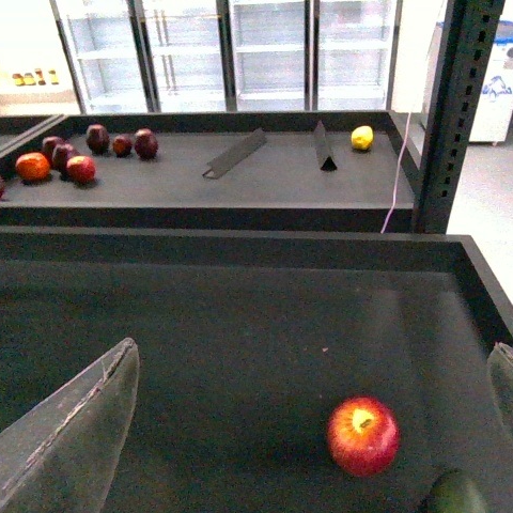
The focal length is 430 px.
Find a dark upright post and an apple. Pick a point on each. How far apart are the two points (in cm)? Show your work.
Dark upright post: at (460, 118), depth ≈ 66.9 cm
Apple: at (362, 435), depth ≈ 45.8 cm
Gap in the image plane ≈ 45.9 cm
Depth gap = 66.9 − 45.8 = 21.1 cm
Distance = √(gap in the image plane² + depth gap²) = √(45.9² + 21.1²) = 50.5 cm
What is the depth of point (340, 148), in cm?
133.1
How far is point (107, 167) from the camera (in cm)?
126.8
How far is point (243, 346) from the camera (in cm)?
65.6
